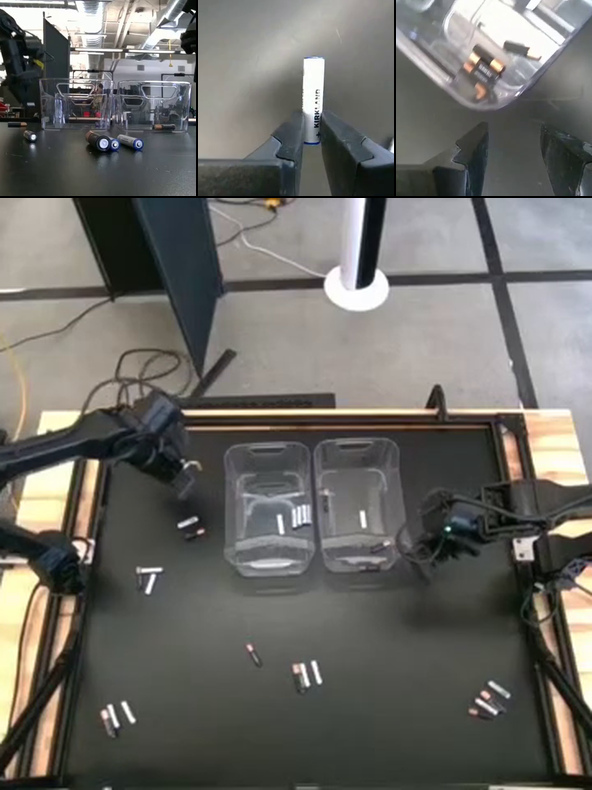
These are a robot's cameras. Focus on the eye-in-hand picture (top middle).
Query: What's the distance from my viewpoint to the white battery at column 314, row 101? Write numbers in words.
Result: Four inches.
